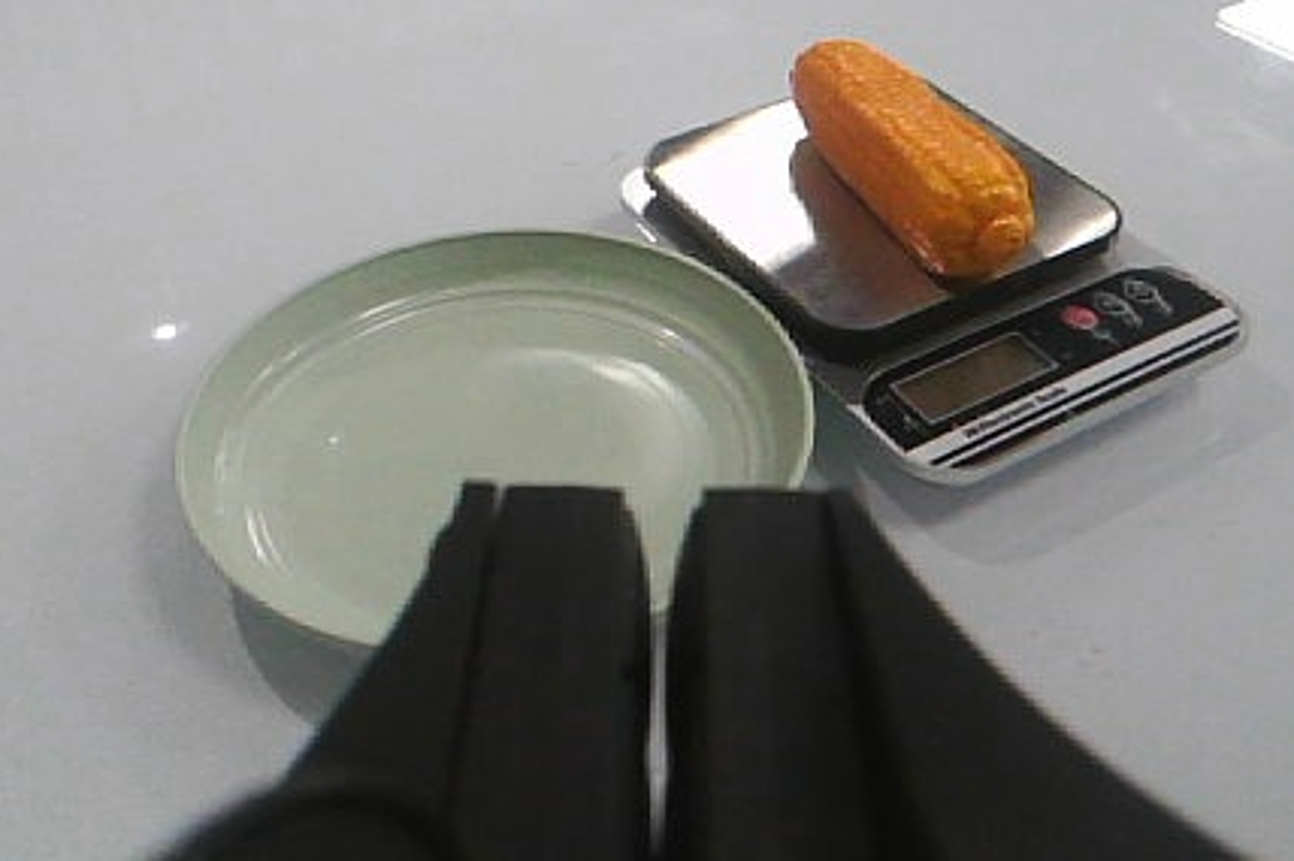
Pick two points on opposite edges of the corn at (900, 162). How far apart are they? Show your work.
Actual size ≈ 4.7 cm
Edge pixels: (863, 200), (957, 106)
Size in pixels = √((957 − 863)² + (200 − 106)²) = 133 px
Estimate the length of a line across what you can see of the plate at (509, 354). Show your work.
Actual size ≈ 19.5 cm
Edge pixels: (180, 467), (808, 393)
Size in pixels = √((808 − 180)² + (467 − 393)²) = 632 px
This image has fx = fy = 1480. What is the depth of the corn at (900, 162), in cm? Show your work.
Distance from the camera = focal length × actual size ÷ size in pixels = 1480 × 4.7 ÷ 133 = 52.3 cm
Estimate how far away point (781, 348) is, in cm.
48.9
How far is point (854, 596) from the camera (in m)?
0.095
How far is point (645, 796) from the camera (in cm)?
8.2
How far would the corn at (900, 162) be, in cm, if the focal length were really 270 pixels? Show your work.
Distance from the camera = focal length × actual size ÷ size in pixels = 270 × 4.7 ÷ 133 = 9.5 cm
